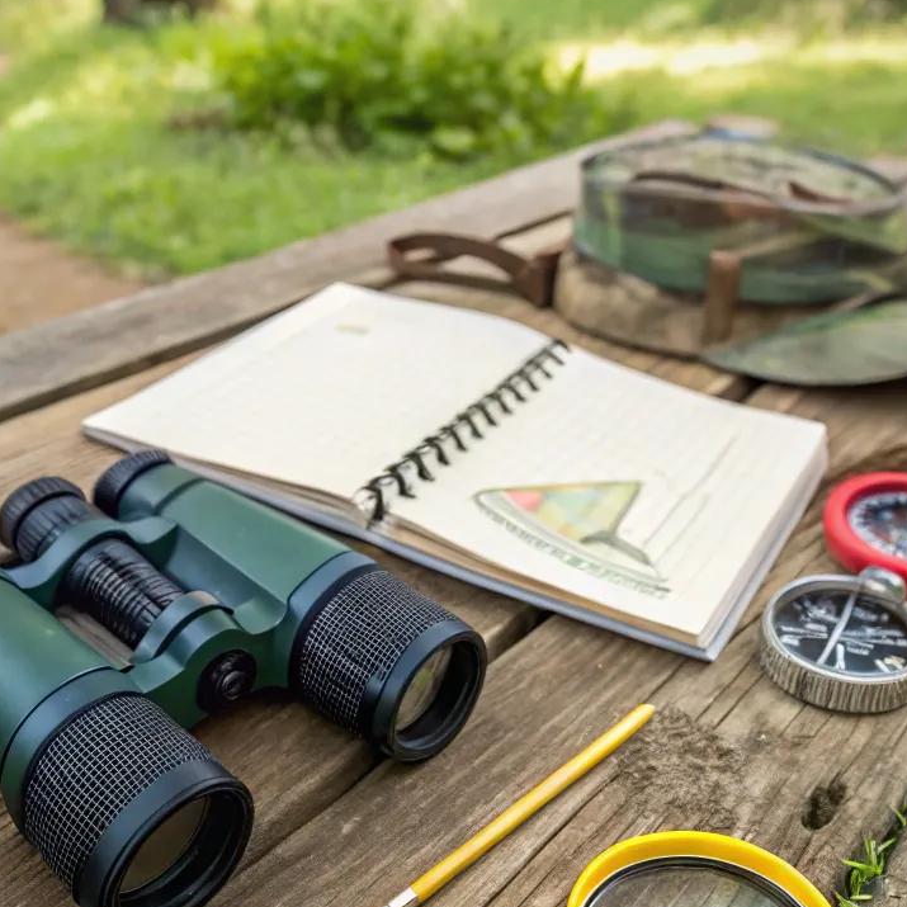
- Which of the open spiral notebook and the binocular lens barrel at (88, 754) is the camera farther from? Answer in JSON.
- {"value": "open spiral notebook"}
- how far is it the open spiral notebook at (495, 459) to the binocular lens barrel at (88, 754)
Use centimeters. A rough figure will do. Answer in JSON.
- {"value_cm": 25}
- I'd like the distance from the camera to the green binoculars. Use centimeters. A rough figure will do. Answer in JSON.
- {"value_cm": 41}
- i need the depth for the yellow pencil
Use centimeters. A rough figure will do. Answer in JSON.
- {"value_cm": 41}
